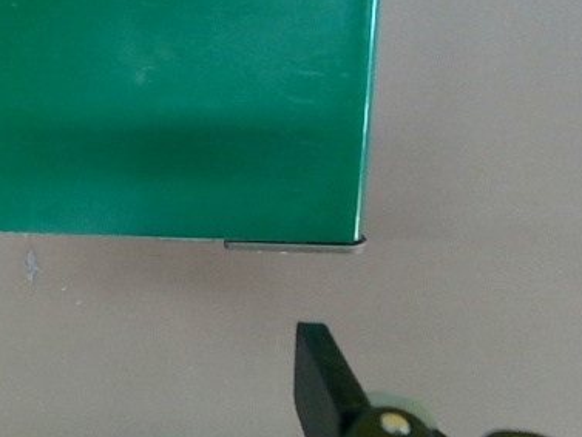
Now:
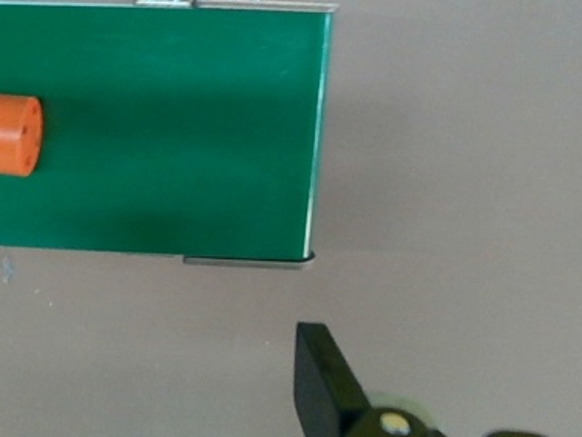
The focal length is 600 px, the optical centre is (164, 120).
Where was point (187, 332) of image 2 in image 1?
[224, 332]
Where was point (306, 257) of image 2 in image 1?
[357, 239]
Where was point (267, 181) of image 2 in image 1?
[314, 157]
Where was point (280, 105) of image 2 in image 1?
[326, 74]
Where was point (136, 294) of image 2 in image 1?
[169, 290]
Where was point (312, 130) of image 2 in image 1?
[362, 101]
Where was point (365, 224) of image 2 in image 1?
[413, 211]
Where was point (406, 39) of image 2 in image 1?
[454, 10]
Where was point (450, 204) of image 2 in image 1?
[504, 187]
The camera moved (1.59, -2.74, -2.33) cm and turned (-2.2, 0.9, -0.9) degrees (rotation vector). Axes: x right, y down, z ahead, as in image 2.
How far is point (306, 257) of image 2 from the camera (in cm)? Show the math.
Same point in image 1: (357, 239)
Lens distortion: small
Without the rotation = (357, 239) rotated by (2.2, -0.9, 0.9) degrees = (344, 218)
Shift in y = 218 − 257 = -39 px
Pixels from centre = 218 − 120 = 98 px
Depth = (focal length × move down − pixels from centre × move ahead) ÷ shift = (600 × (-2.74) − 98 × (-2.33)) ÷ (-39) = (-1644 − (-228.34)) ÷ (-39) = -1415.66 ÷ (-39) = 36.3 cm
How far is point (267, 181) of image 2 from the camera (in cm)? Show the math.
Same point in image 1: (314, 157)
Lens distortion: small
Without the rotation = (314, 157) rotated by (2.2, -0.9, 0.9) degrees = (303, 136)
Shift in y = 136 − 181 = -45 px
Pixels from centre = 136 − 120 = 16 px
Depth = (focal length × move down − pixels from centre × move ahead) ÷ shift = (600 × (-2.74) − 16 × (-2.33)) ÷ (-45) = (-1644 − (-37.28)) ÷ (-45) = -1606.72 ÷ (-45) = 35.7 cm
